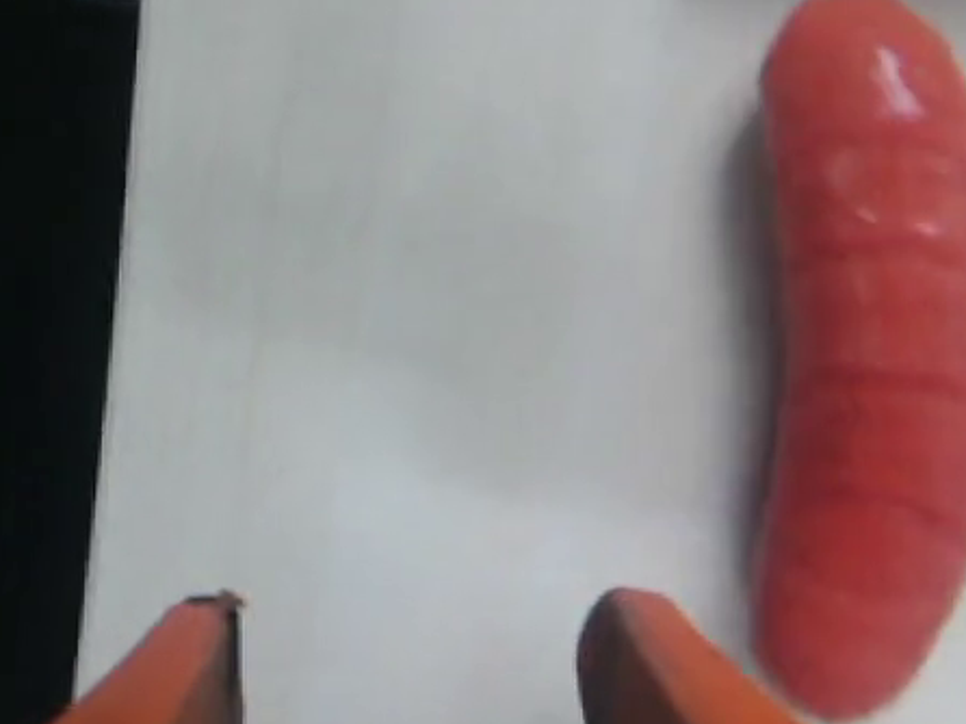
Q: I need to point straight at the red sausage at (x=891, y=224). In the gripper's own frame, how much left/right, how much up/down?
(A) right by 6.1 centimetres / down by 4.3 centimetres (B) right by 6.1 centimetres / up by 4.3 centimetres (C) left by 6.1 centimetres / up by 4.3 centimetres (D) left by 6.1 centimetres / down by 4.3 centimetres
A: (B) right by 6.1 centimetres / up by 4.3 centimetres
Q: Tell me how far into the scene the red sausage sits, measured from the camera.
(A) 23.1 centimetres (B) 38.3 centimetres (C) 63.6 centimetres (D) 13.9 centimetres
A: (D) 13.9 centimetres
